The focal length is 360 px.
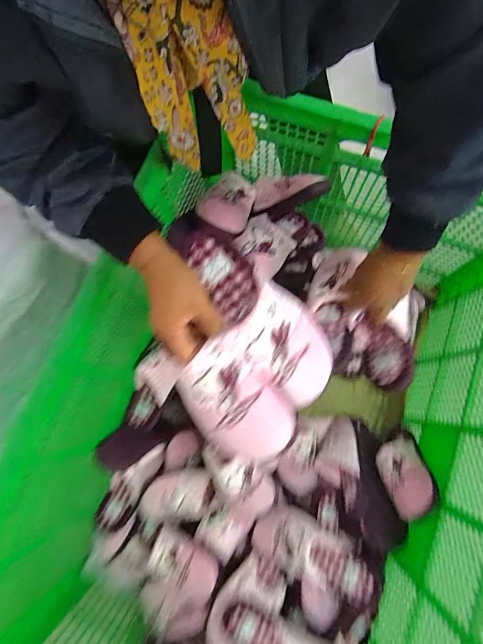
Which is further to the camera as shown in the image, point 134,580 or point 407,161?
point 134,580

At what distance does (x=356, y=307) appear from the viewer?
55.0 cm

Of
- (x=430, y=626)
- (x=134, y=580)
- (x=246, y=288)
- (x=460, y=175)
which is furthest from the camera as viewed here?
(x=134, y=580)

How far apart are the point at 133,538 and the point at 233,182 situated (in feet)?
2.669

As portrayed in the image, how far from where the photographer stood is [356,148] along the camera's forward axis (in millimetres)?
599

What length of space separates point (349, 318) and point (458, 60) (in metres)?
0.358

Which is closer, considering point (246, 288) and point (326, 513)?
point (246, 288)

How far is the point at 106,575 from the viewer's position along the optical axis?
866 millimetres

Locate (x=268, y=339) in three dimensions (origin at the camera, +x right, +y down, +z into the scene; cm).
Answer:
(3.1, 2.0, 40.8)

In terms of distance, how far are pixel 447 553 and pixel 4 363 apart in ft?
2.568

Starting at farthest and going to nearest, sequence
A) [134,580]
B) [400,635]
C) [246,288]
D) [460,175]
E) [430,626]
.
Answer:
1. [134,580]
2. [400,635]
3. [430,626]
4. [246,288]
5. [460,175]

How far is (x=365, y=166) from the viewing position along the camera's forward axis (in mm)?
632

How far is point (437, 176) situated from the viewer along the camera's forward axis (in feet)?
1.169

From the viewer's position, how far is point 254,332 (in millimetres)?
403

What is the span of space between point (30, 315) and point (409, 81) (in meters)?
0.595

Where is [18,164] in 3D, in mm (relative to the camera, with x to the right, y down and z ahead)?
(-214, -151, 349)

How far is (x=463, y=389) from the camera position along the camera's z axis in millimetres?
712

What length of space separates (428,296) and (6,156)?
3.122ft

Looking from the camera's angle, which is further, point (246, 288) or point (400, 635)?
point (400, 635)

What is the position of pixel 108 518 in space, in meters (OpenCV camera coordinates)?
(-0.290, 0.429, 0.793)

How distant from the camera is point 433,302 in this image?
0.950 metres

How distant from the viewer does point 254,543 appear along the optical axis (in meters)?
0.738

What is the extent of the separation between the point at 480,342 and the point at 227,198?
560mm
